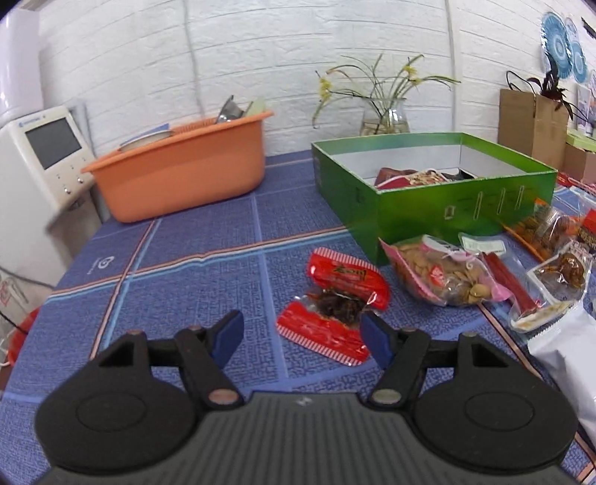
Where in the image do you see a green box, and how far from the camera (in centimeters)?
<447, 208>, 22.0 centimetres
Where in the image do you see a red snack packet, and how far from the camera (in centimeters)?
<335, 302>, 19.2 centimetres
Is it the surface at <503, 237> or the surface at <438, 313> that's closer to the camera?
The surface at <438, 313>
